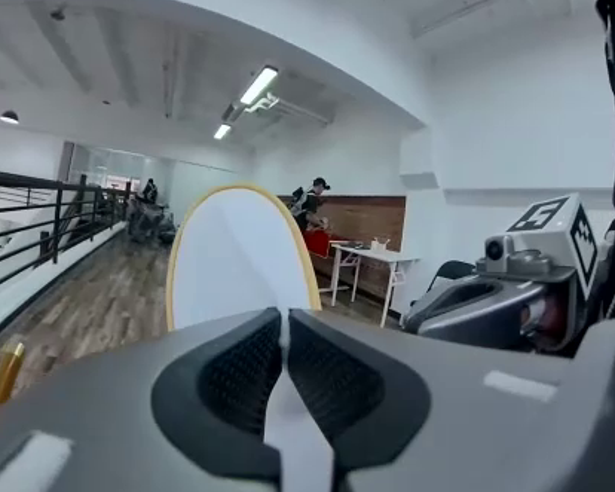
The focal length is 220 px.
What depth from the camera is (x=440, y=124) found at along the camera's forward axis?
2.041 m

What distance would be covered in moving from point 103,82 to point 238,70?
3.512 metres

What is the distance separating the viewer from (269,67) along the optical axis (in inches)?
89.17

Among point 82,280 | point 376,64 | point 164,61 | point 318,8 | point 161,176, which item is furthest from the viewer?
point 161,176

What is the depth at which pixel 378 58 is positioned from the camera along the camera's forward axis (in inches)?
59.77

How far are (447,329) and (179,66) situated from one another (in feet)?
15.531

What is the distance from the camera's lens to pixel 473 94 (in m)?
1.693

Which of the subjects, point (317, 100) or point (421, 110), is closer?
point (421, 110)

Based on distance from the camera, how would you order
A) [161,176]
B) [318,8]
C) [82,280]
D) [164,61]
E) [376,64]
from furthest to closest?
[161,176], [164,61], [82,280], [376,64], [318,8]

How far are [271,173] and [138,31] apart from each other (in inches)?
162.42

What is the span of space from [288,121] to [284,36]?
384.6cm

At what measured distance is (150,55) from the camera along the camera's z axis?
240.9 cm

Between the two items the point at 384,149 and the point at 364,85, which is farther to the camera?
the point at 384,149

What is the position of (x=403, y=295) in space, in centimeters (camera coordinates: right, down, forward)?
(108.1, 57.4, 250.8)

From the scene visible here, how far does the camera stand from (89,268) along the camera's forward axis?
2.068 metres

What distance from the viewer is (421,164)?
7.003 ft

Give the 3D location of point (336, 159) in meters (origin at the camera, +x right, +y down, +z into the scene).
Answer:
(0.510, -1.427, 3.560)

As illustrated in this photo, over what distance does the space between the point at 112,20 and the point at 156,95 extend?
2516mm

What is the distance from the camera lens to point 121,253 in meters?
2.937

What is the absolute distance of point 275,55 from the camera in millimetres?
1211

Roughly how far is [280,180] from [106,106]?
5.186m

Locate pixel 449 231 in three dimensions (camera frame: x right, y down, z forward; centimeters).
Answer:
(148.8, -10.9, 219.2)
